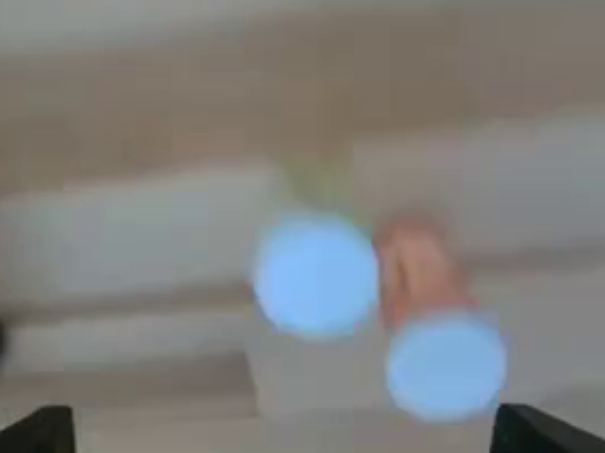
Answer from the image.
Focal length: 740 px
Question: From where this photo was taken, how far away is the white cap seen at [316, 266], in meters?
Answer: about 0.155 m

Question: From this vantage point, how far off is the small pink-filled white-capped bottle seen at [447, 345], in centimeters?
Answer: about 15.8 cm

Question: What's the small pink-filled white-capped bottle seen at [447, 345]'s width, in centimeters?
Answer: about 2.2 cm

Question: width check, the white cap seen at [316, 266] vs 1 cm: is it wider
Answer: yes

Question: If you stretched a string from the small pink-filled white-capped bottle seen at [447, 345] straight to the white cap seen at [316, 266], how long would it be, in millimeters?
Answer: about 33 mm

